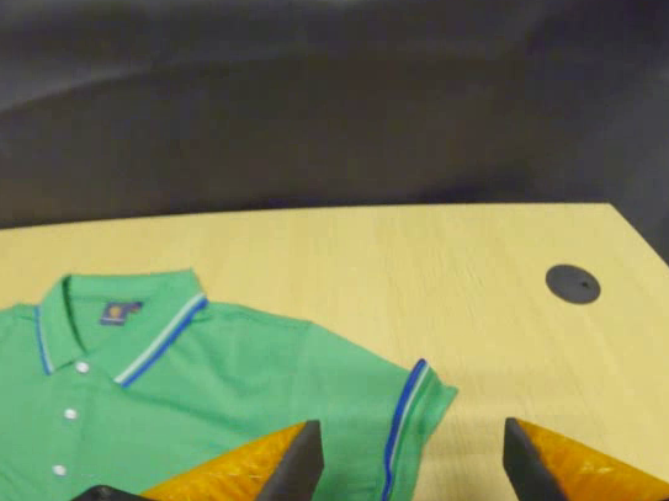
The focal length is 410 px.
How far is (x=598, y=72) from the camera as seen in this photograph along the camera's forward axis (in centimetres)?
30.4

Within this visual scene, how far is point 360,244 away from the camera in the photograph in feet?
1.254

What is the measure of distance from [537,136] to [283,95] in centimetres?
27.0

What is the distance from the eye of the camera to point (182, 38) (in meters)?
0.298

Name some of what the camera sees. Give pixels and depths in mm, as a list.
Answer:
- black cloth wall (357,75): 332 mm
- green polo shirt (160,382): 250 mm
- wooden table (481,296): 312 mm

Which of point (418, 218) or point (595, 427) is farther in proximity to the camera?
point (418, 218)

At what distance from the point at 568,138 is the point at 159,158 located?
1.477ft

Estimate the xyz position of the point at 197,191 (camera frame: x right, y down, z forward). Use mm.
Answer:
(-156, -74, 424)

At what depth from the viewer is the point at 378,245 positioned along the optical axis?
0.381 meters

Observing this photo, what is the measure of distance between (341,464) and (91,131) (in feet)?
1.400

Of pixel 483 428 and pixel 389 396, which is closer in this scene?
pixel 483 428

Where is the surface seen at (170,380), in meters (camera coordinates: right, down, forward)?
(-0.121, 0.102, 0.252)

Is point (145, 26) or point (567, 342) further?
point (145, 26)

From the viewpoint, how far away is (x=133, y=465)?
189 millimetres

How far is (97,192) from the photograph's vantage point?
41.5 cm

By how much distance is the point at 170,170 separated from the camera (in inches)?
15.82

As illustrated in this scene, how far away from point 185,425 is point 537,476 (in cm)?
21.0

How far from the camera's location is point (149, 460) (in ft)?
0.634
